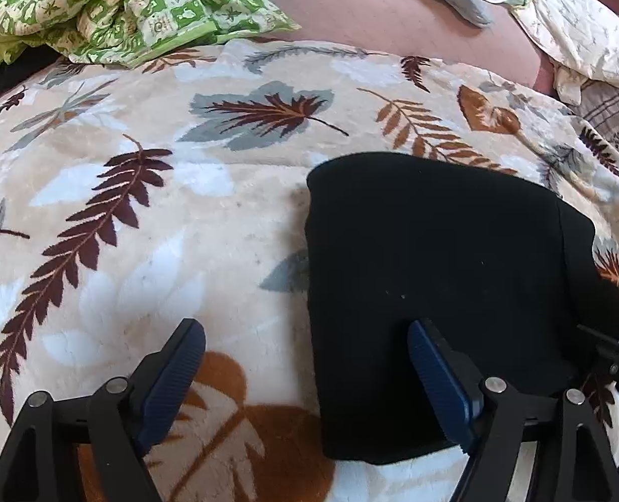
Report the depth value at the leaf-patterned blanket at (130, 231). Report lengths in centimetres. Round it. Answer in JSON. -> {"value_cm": 18}
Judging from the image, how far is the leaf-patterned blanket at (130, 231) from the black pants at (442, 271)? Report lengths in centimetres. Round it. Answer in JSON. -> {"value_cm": 19}
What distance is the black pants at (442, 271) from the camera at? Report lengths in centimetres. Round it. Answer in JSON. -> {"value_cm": 14}
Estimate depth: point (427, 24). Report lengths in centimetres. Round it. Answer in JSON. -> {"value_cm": 44}
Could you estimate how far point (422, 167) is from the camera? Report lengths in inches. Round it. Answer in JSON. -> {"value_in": 6}
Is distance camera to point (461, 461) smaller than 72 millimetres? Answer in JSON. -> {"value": false}
